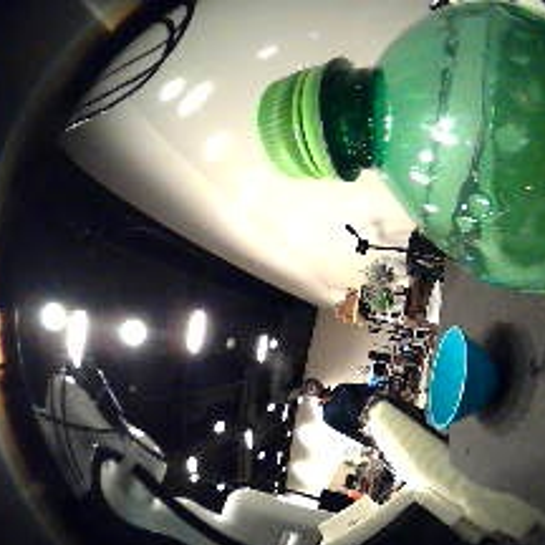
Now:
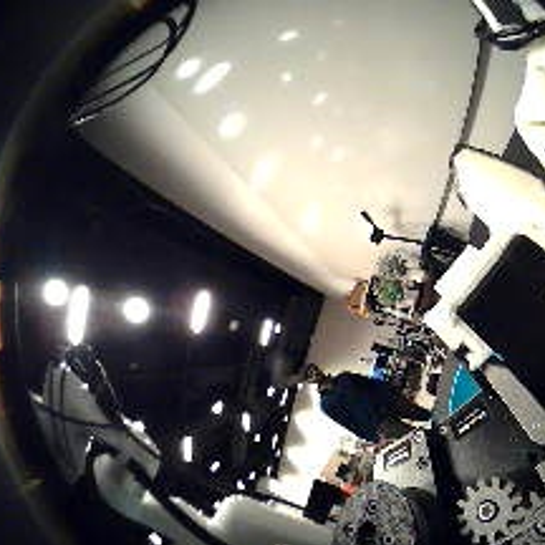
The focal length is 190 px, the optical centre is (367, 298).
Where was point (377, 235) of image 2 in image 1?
[362, 246]
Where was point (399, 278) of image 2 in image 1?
[388, 285]
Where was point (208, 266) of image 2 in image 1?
[202, 286]
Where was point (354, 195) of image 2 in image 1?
[337, 209]
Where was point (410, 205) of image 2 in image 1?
[390, 216]
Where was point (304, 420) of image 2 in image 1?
[306, 433]
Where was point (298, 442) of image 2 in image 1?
[303, 457]
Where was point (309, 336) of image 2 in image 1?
[305, 351]
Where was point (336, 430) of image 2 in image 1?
[341, 442]
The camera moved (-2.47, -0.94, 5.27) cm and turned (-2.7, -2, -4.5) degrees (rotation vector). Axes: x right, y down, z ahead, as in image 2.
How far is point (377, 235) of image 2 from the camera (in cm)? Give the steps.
Match in image 1: (362, 246)
Lens distortion: small
Corrected for the turn = (362, 246) rotated by (2.7, 2, 4.5) degrees = (373, 236)
Parallax in x = 373 - 377 = -4 px, too small to triangulate
Depth: about 114.6 cm
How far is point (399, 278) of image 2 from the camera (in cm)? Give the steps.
Match in image 1: (388, 285)
Lens distortion: small
Corrected for the turn = (388, 285) rotated by (2.7, 2, 4.5) degrees = (396, 278)
Parallax in x = 396 - 399 = -3 px, too small to triangulate
Depth: about 155.7 cm
